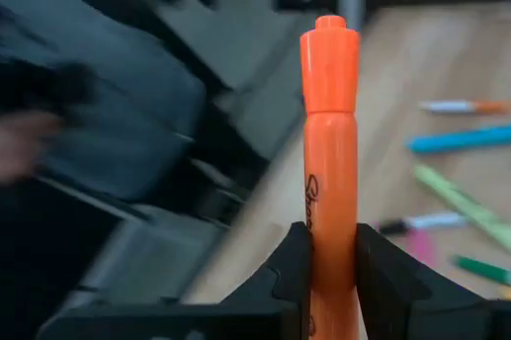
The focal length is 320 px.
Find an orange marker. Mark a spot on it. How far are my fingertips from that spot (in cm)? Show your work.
Where the fingertips would meet: pixel (331, 234), depth ≈ 10.9 cm
Orange marker: pixel (329, 42), depth ≈ 9.2 cm
Ahead = object depth − fingertip depth = 9.2 − 10.9 = -1.7 cm
Right of the fingertips ≈ -0.2 cm
Down from the fingertips ≈ -5.8 cm
Distance = √(ahead² + right² + down²) = √((-1.7)² + (-0.2)² + (-5.8)²) = 6.0 cm
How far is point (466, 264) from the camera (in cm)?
28.8
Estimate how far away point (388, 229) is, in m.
0.345
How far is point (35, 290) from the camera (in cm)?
151.1
